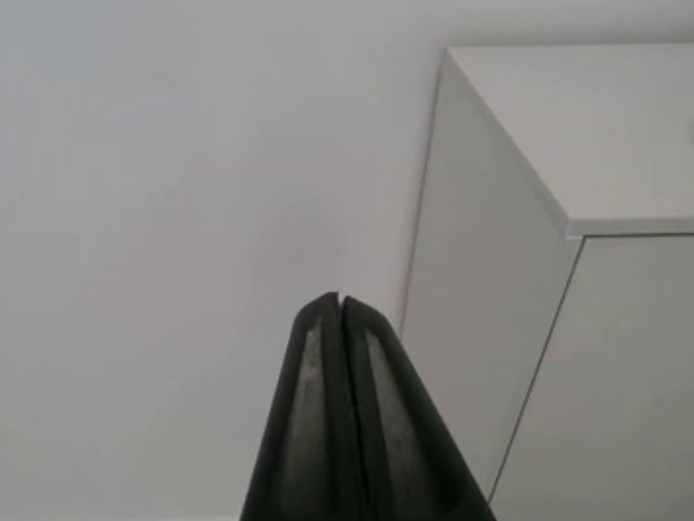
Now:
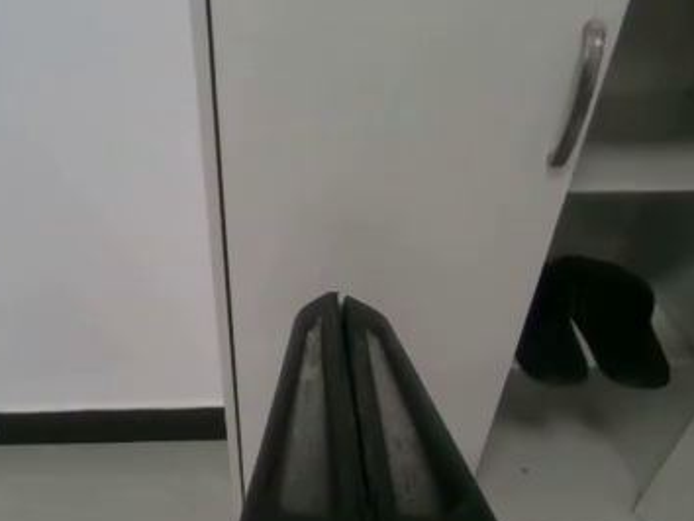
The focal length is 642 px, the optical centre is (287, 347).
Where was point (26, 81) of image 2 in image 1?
[218, 247]
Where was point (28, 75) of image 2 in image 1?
[221, 242]
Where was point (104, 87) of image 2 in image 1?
[298, 252]
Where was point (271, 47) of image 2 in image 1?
[634, 355]
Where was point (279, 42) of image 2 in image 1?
[644, 351]
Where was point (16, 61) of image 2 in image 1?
[211, 230]
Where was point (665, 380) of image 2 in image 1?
out of view
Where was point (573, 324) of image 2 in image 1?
out of view
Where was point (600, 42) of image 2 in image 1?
out of view
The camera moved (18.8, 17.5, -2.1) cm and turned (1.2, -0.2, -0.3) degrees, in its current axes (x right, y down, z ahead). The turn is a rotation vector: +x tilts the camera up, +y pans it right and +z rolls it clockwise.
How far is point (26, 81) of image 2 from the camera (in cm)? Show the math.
Same point in image 1: (218, 247)
Lens distortion: small
Corrected for the turn = (218, 247) rotated by (-1.2, 0.2, 0.3) degrees = (221, 260)
Disparity in x = 221 - 26 = 195 px
Pixels from centre = 221 - 287 = -66 px
Depth = (focal length × move right - pixels from centre × move ahead) / disparity = (642 × 18.8 - (-66) × (-2.1)) / 195 = (12069.6 - 138.6) / 195 = 11931 / 195 = 61.2 cm
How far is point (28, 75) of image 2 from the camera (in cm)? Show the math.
Same point in image 1: (221, 242)
Lens distortion: small
Corrected for the turn = (221, 242) rotated by (-1.2, 0.2, 0.3) degrees = (224, 255)
Disparity in x = 224 - 28 = 196 px
Pixels from centre = 224 - 287 = -63 px
Depth = (focal length × move right - pixels from centre × move ahead) / disparity = (642 × 18.8 - (-63) × (-2.1)) / 196 = (12069.6 - 132.3) / 196 = 11937.3 / 196 = 60.9 cm
